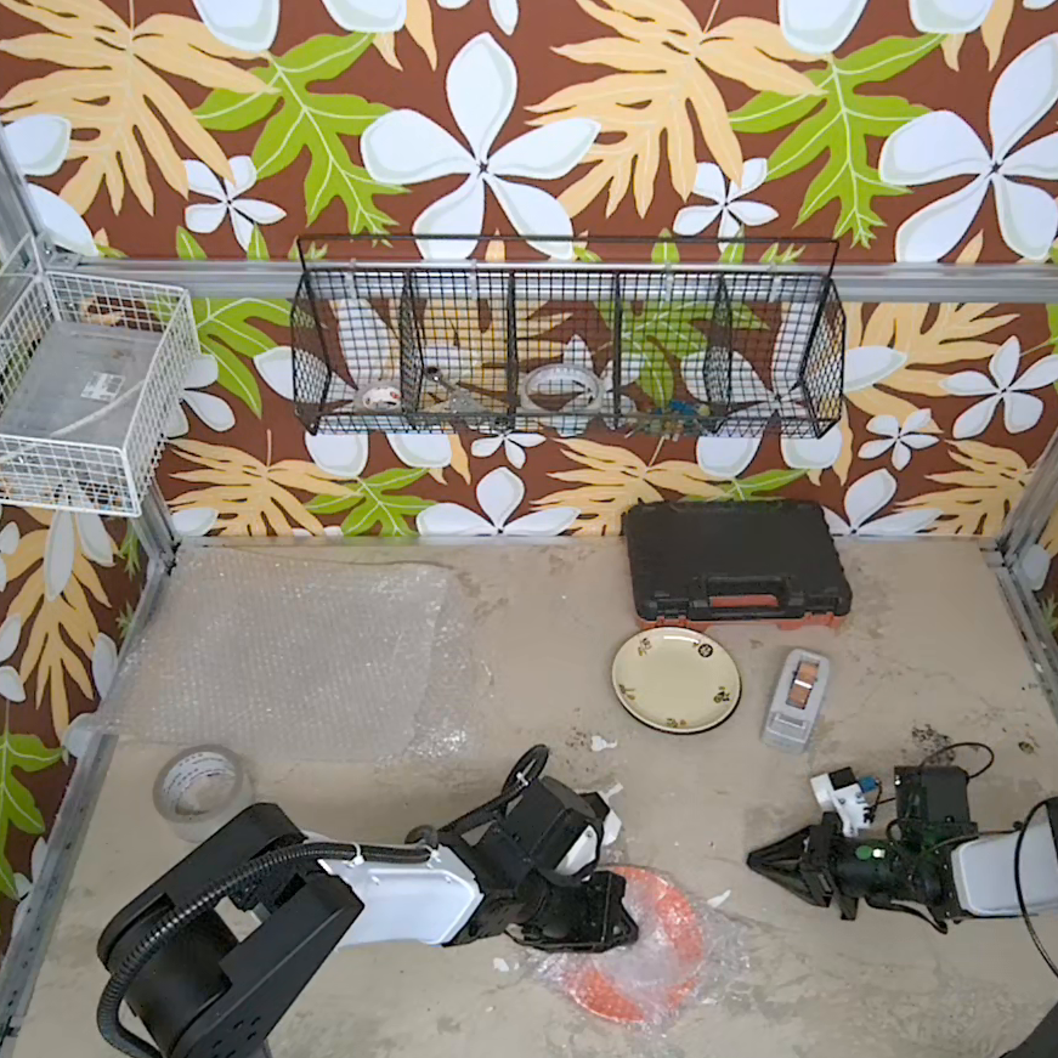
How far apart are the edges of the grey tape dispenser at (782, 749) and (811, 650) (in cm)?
12.3
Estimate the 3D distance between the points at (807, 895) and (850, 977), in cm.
8.4
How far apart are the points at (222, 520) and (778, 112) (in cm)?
85.2
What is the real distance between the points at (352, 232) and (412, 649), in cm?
46.2
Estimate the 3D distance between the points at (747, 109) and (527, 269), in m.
0.253
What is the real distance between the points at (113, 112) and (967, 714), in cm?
110.3
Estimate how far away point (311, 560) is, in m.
1.192
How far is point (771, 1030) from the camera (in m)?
0.837
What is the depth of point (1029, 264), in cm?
94.9
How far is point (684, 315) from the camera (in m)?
0.966
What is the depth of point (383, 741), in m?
0.992
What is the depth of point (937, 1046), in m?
0.828
